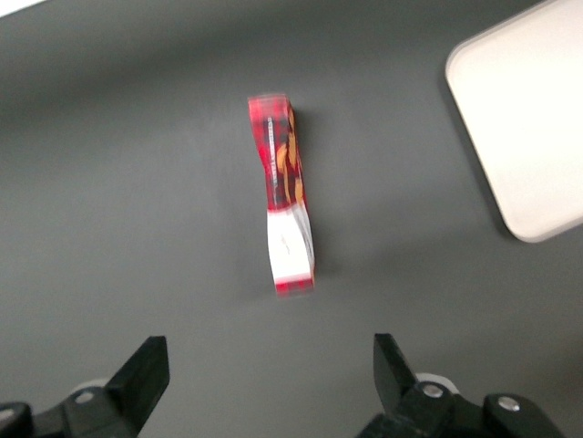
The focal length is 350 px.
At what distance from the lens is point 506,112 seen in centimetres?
44.4

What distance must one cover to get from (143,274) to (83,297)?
9.5cm

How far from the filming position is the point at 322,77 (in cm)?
44.6

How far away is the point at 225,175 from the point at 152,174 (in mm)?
98

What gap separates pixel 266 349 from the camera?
49.6cm

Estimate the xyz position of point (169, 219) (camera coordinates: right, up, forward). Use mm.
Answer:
(-167, 6, 475)

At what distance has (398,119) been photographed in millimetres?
450

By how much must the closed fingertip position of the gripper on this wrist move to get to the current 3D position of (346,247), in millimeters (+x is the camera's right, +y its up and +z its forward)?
(82, 20, 310)

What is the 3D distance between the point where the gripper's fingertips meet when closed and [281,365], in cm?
36.6

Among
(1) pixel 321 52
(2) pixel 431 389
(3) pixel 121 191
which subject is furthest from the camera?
(3) pixel 121 191

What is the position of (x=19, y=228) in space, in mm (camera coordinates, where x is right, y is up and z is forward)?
(-378, -7, 483)

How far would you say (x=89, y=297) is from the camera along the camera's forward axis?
0.493m

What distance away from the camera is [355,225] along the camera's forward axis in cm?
47.0

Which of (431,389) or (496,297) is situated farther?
(496,297)

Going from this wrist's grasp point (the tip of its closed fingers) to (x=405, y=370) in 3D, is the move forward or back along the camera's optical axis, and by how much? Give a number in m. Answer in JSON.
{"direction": "back", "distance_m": 0.049}

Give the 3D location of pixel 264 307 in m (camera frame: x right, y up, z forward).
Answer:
(-0.041, -0.116, 0.488)

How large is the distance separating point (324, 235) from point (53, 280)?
384 mm

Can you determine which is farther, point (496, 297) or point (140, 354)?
point (496, 297)

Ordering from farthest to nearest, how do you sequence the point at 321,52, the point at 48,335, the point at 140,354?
the point at 48,335 > the point at 321,52 > the point at 140,354

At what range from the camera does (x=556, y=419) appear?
1.614 feet

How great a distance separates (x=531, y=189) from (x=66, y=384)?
2.300ft

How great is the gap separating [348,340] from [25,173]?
1.623 ft

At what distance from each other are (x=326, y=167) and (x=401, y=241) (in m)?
0.140

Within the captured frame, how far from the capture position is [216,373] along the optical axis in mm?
503

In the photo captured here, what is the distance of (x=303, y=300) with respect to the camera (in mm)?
485

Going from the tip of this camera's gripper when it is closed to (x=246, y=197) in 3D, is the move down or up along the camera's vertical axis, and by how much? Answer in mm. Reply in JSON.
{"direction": "up", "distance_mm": 87}
